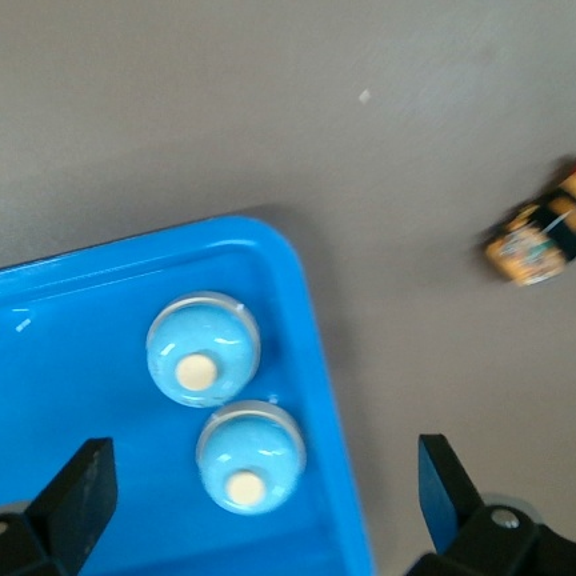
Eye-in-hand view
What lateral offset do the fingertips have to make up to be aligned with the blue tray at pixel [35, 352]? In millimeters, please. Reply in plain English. The lateral shift required before the jaws line up with the blue tray at pixel [35, 352] is 146 mm left.
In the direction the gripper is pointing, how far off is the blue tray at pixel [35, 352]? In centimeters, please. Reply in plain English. Along the gripper's pointing direction, the blue tray at pixel [35, 352] lies ahead of the fingertips by 14.3 cm.
